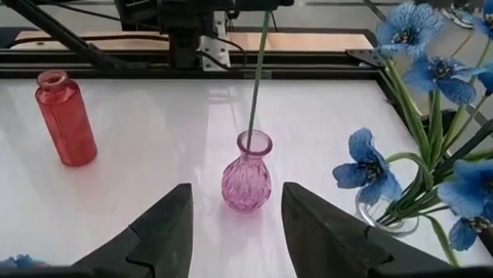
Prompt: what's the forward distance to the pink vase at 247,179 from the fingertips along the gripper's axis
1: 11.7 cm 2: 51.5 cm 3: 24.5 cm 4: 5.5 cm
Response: 3

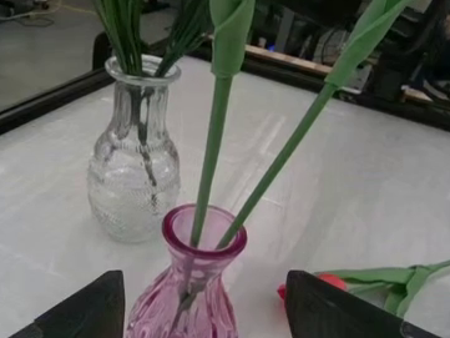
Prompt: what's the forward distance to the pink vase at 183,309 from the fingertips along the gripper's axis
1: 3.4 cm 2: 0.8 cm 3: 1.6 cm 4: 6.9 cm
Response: 4

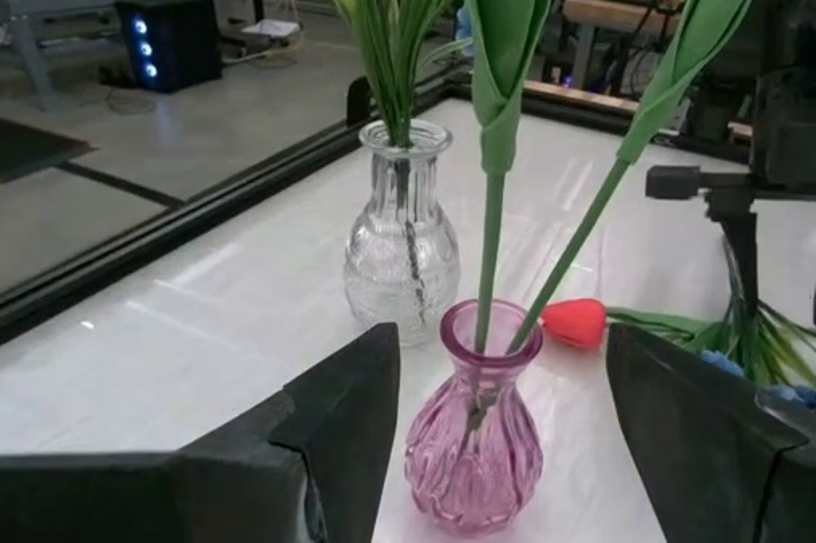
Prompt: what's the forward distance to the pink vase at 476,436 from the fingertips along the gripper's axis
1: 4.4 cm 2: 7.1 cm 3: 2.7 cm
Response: 2

